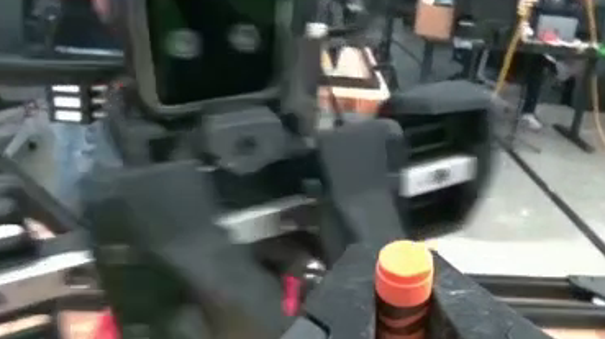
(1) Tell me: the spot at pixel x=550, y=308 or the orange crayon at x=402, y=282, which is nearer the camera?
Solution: orange crayon at x=402, y=282
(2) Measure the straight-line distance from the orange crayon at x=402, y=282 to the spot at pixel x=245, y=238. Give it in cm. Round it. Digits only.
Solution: 9
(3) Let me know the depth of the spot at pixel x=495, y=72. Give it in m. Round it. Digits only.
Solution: 3.78
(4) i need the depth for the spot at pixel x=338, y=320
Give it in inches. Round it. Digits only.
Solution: 3
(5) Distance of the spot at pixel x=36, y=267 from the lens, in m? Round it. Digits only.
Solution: 0.14
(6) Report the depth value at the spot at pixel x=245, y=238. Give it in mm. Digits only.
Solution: 162
